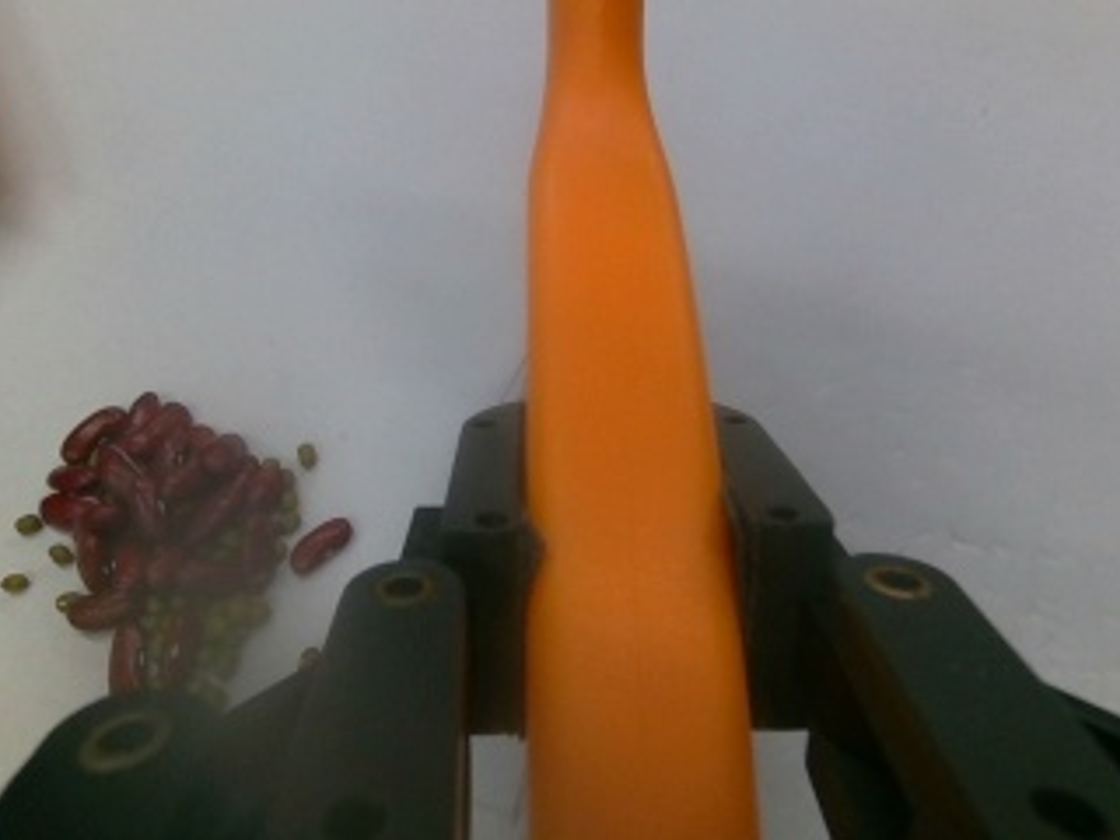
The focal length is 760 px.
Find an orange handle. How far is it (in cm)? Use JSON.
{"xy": [635, 677], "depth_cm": 7.3}
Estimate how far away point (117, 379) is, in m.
0.19
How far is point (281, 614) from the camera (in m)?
0.15
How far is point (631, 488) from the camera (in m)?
0.08
